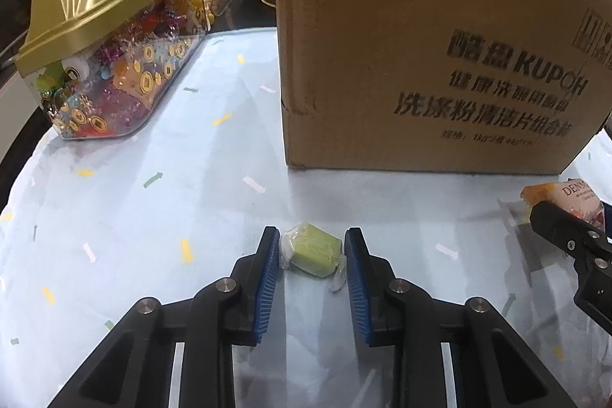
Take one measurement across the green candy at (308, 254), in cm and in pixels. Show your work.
Real size: about 2.1 cm
Endpoints: (303, 271), (317, 227)
Size in pixels = sqrt((317 - 303)^2 + (271 - 227)^2) = 46 px
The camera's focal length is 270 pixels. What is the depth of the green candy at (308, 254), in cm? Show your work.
Depth = focal length * real size / size in pixels = 270 * 2.1 / 46 = 12.3 cm
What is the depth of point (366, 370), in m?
0.091
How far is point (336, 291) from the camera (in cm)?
11.5
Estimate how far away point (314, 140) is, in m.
0.138
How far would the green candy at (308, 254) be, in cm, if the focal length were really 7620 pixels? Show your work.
Depth = focal length * real size / size in pixels = 7620 * 2.1 / 46 = 347.9 cm
